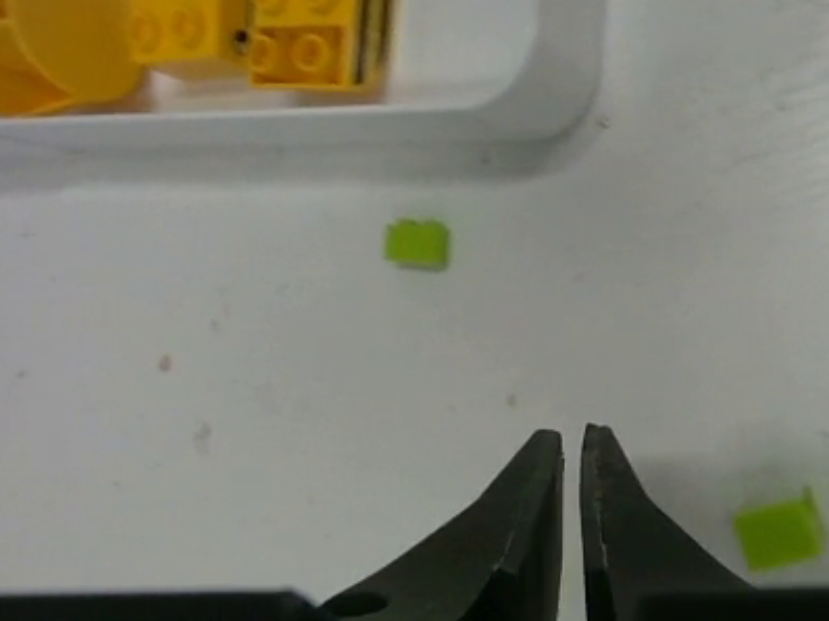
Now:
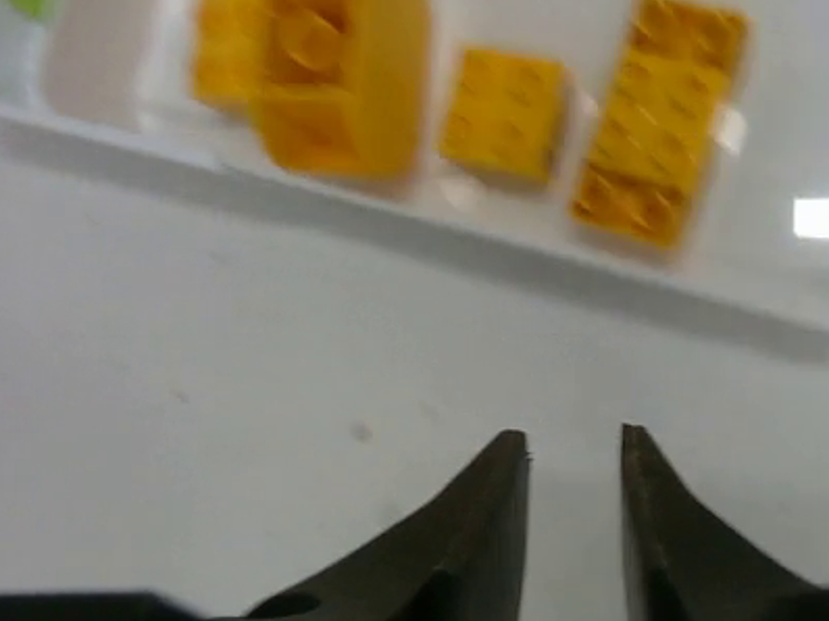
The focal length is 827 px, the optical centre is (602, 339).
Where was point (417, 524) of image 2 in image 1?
on the gripper
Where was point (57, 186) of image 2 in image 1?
out of view
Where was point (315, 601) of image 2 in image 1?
on the gripper
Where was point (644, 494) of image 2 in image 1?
on the gripper
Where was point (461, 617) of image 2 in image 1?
on the gripper
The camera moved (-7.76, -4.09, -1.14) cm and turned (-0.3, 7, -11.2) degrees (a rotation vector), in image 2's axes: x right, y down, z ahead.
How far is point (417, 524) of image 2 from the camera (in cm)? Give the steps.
Match in image 1: it moves with the camera, so can't triangulate
Depth by eye: about 9.9 cm
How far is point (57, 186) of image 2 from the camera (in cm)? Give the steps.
Match in image 1: out of view, so can't triangulate
Depth by eye: about 27.7 cm
